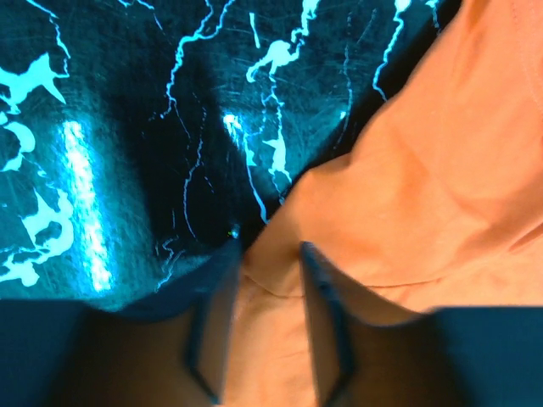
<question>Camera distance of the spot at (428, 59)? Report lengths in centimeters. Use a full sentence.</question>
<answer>The camera's distance to the spot at (428, 59) comes out to 13.6 cm.</answer>
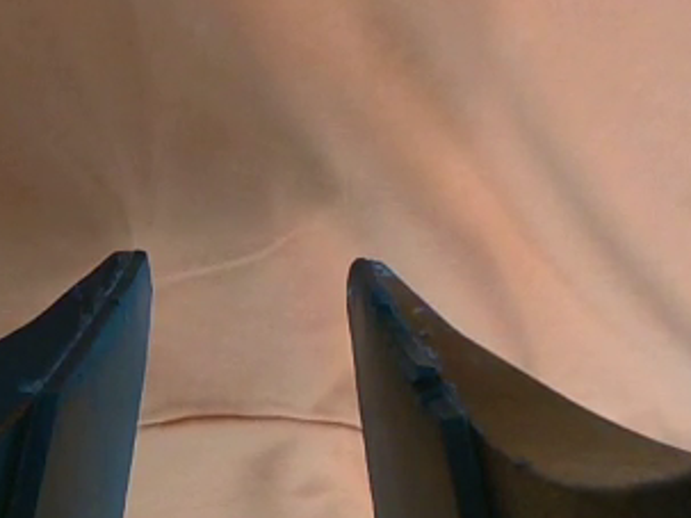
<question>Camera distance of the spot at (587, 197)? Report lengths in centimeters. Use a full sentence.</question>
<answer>The camera's distance to the spot at (587, 197) comes out to 19.9 cm.</answer>
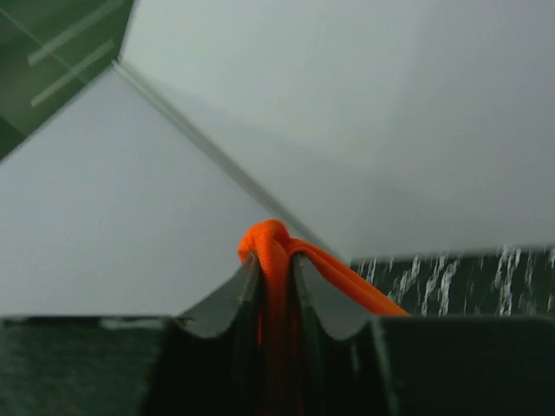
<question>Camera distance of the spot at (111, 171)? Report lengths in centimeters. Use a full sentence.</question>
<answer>The camera's distance to the spot at (111, 171) comes out to 87.5 cm.</answer>
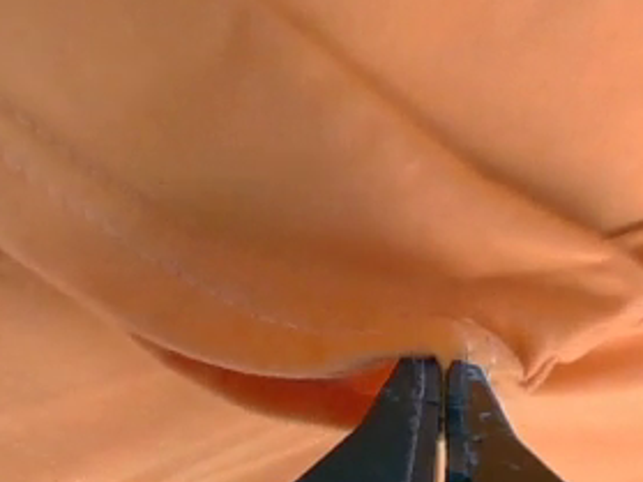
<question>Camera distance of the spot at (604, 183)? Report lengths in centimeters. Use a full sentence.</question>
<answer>The camera's distance to the spot at (604, 183) comes out to 18.0 cm.</answer>
